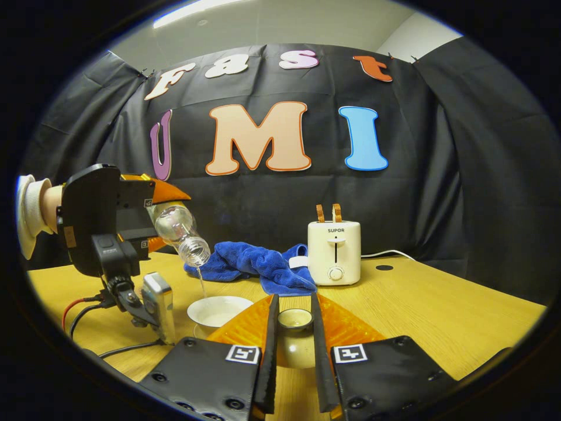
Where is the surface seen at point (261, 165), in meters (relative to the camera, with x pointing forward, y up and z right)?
(0.654, 0.182, -0.070)

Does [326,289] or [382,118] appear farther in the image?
[382,118]

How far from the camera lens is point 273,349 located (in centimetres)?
6.7

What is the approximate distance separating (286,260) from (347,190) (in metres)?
0.356

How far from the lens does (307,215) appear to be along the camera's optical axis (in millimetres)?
643

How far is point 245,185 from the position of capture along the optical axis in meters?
0.661

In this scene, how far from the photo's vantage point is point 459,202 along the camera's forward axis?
472 millimetres

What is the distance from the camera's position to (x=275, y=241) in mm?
661

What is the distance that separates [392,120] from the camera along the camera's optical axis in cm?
59.2

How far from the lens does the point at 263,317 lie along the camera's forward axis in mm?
101

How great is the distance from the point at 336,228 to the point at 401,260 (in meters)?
0.372

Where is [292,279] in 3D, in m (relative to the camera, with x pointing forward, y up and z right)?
(0.400, -0.177, 0.025)

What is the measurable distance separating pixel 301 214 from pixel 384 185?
0.327m

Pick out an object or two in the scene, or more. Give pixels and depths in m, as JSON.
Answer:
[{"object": "white toaster", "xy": [333, 251], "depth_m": 0.395}, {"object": "teacup lid", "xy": [295, 320], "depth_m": 0.105}]

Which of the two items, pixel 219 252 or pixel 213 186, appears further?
pixel 213 186

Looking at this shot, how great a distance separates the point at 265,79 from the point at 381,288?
0.989 meters

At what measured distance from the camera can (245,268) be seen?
1.503 ft
